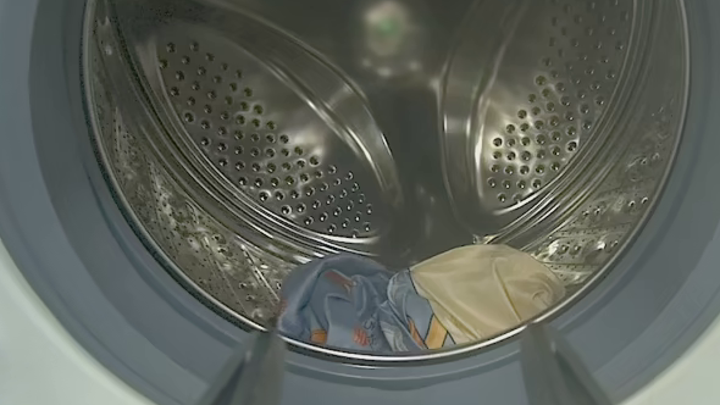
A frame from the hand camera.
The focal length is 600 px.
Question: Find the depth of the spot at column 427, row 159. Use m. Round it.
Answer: I'd say 0.58 metres.

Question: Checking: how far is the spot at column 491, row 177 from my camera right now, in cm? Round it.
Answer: It's 60 centimetres away.

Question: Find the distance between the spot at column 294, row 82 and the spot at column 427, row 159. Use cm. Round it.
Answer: Roughly 14 centimetres in a straight line.

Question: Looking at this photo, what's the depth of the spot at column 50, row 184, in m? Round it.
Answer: 0.25 metres or so.

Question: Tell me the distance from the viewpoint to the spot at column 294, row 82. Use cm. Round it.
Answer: Estimated at 56 centimetres.

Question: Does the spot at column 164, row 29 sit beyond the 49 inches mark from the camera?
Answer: no

